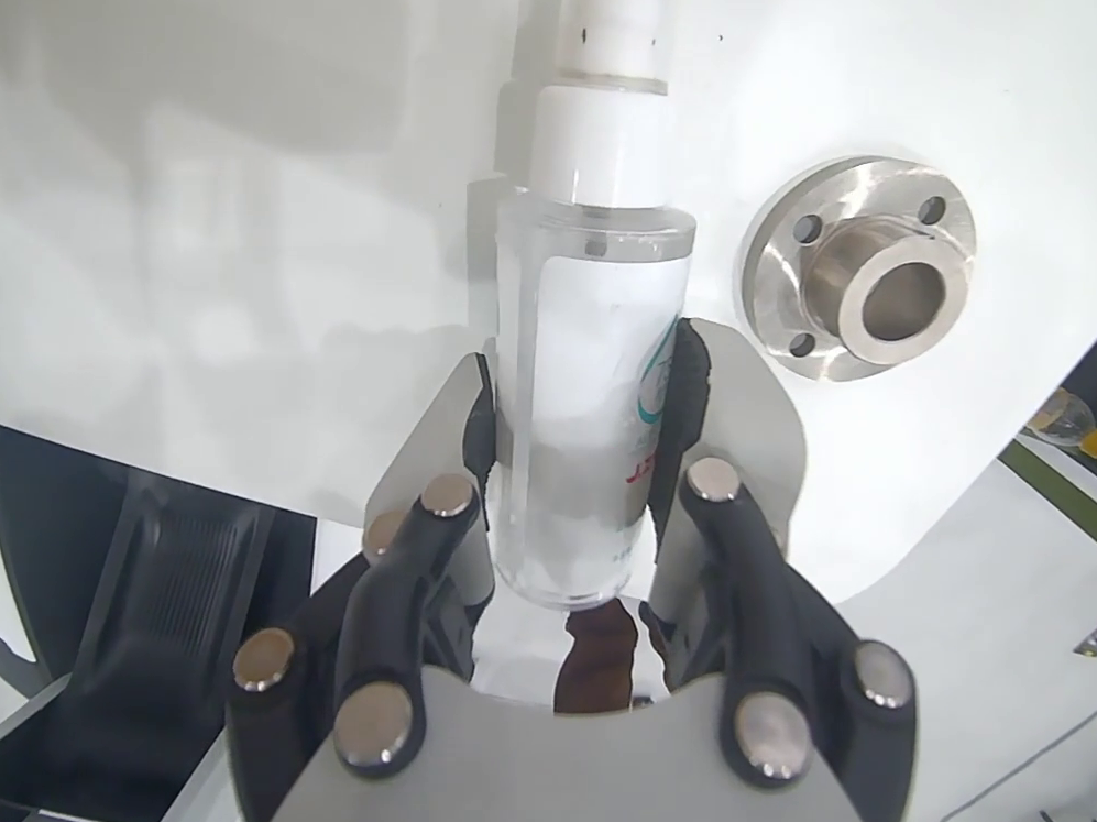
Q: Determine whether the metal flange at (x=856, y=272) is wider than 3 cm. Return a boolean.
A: True
